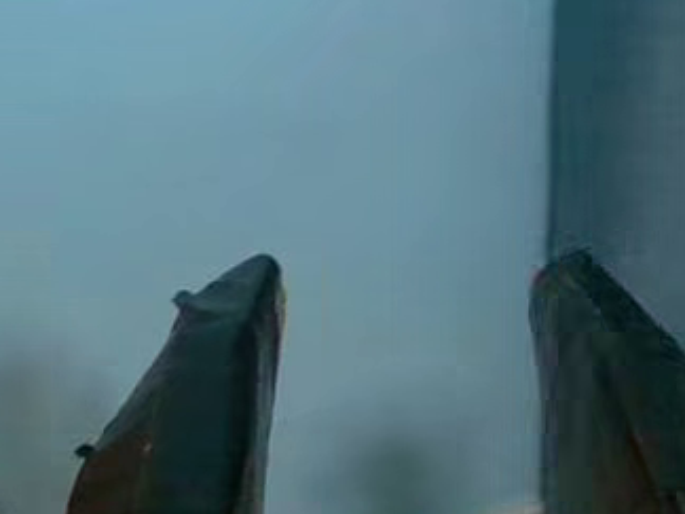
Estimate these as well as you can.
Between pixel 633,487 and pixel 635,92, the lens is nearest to pixel 633,487.
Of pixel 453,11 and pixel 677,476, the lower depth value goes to pixel 677,476.
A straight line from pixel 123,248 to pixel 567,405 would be 17 inches long.
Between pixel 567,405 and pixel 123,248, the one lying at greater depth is pixel 123,248.
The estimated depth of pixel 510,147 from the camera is 20 inches.
